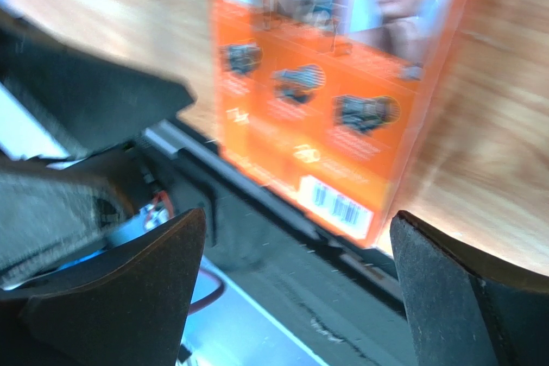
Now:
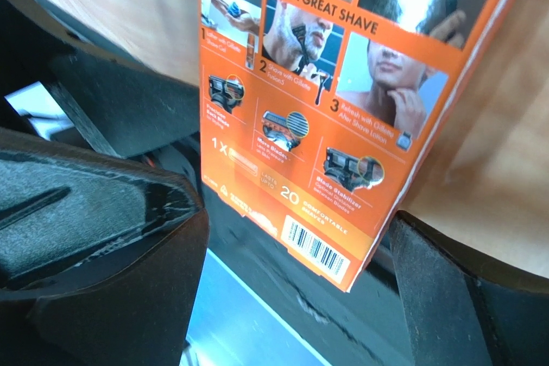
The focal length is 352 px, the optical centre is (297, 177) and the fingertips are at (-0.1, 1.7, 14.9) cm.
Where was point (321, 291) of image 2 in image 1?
[335, 314]
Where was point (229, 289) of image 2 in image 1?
[243, 310]
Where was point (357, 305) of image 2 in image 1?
[369, 328]
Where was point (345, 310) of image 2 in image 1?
[357, 332]
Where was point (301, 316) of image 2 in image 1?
[314, 336]
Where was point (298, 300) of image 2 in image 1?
[313, 322]
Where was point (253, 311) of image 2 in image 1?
[265, 329]
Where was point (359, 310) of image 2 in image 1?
[371, 333]
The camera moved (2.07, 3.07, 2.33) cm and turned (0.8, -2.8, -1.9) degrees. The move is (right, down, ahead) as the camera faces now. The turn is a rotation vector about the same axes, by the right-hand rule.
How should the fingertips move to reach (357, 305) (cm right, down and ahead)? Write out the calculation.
In image 1: (369, 328)
Lens distortion: small
Without the rotation = (369, 328) rotated by (-0.8, 2.8, 1.9) degrees = (382, 338)
Parallax in y = 338 − 305 = 33 px
Pixels from centre = 338 − 177 = 161 px
Depth = (focal length × move down − pixels from centre × move ahead) / parallax = (352 × 3.07 − 161 × 2.33) / 33 = (1080.64 − 375.13) / 33 = 705.51 / 33 = 21.4 cm
Right of the camera = (x − centre x) × depth / focal length = (357 − 297) × 21.4 / 352 = 3.6 cm
Down from the camera = (y − centre y) × depth / focal length = (305 − 177) × 21.4 / 352 = 7.8 cm
From the fingertips = (right, down, depth) − fingertips = (3.6, 7.8, 21.4) − (-0.1, 1.7, 14.9) = (3.7, 6.1, 6.5) cm
Between the fingers? no
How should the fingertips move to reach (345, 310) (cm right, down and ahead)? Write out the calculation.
In image 1: (357, 332)
Lens distortion: small
Without the rotation = (357, 332) rotated by (-0.8, 2.8, 1.9) degrees = (370, 342)
Parallax in y = 342 − 310 = 32 px
Pixels from centre = 342 − 177 = 165 px
Depth = (focal length × move down − pixels from centre × move ahead) / parallax = (352 × 3.07 − 165 × 2.33) / 32 = (1080.64 − 384.45) / 32 = 696.19 / 32 = 21.8 cm
Right of the camera = (x − centre x) × depth / focal length = (345 − 297) × 21.8 / 352 = 3.0 cm
Down from the camera = (y − centre y) × depth / focal length = (310 − 177) × 21.8 / 352 = 8.2 cm
From the fingertips = (right, down, depth) − fingertips = (3.0, 8.2, 21.8) − (-0.1, 1.7, 14.9) = (3.1, 6.5, 6.9) cm
Between the fingers? no
